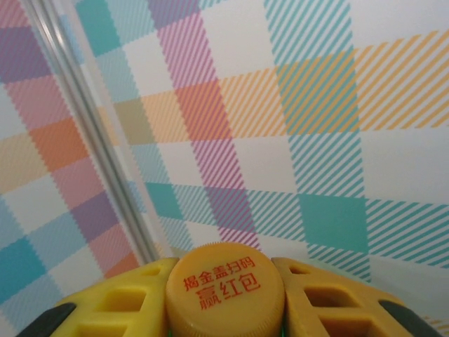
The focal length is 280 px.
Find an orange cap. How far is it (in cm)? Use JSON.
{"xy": [224, 284], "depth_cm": 6.8}
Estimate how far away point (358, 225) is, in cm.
36.1
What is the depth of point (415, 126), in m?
0.277
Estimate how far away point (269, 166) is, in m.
0.400
